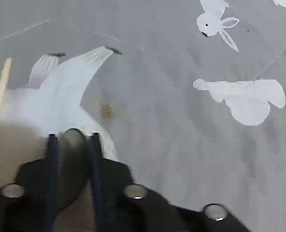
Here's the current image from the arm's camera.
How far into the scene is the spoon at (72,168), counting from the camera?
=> Maybe 12.5 centimetres.
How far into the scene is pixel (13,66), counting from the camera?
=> Maybe 14.6 centimetres.
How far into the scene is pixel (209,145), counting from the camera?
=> Maybe 15.1 centimetres.
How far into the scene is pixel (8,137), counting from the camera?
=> Maybe 12.6 centimetres.
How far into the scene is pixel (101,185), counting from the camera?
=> Maybe 9.0 centimetres.
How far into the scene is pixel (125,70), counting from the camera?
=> Maybe 16.3 centimetres.
